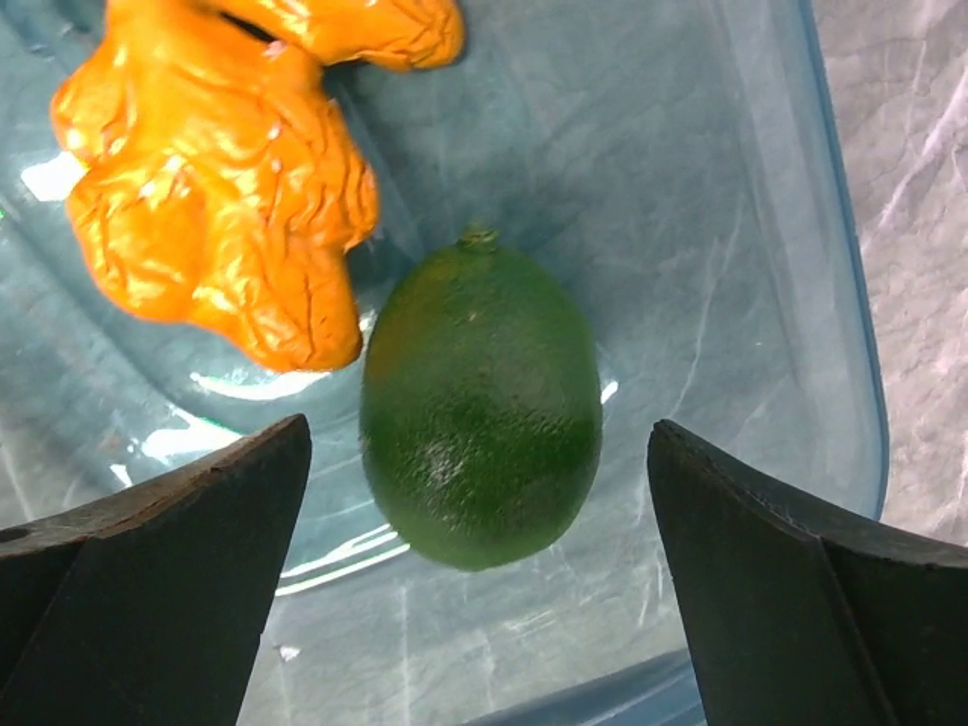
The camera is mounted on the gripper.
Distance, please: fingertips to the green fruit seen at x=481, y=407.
2.1 cm.
